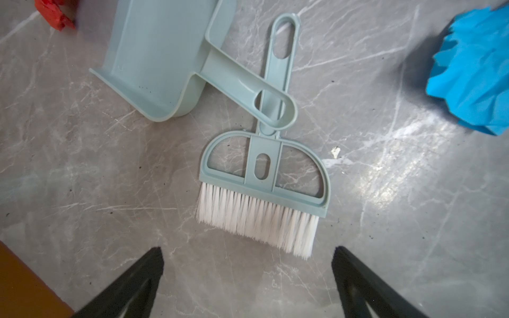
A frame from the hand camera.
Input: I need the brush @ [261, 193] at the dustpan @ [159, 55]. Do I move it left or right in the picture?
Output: left
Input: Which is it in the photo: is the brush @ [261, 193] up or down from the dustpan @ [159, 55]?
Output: down
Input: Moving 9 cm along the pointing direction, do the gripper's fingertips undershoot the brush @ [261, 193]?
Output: no
